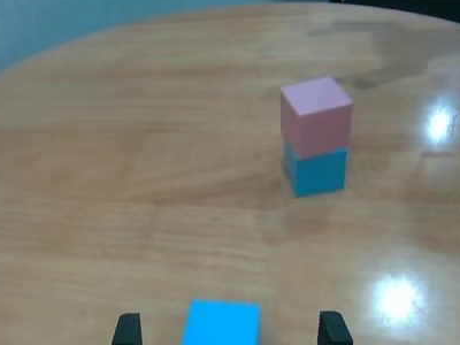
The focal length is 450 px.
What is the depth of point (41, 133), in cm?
36.6
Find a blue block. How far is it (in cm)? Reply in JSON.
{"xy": [221, 342], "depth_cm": 17.9}
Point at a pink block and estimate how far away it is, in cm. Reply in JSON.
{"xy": [315, 106], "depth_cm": 23.5}
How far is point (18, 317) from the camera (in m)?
0.239
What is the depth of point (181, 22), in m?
0.481
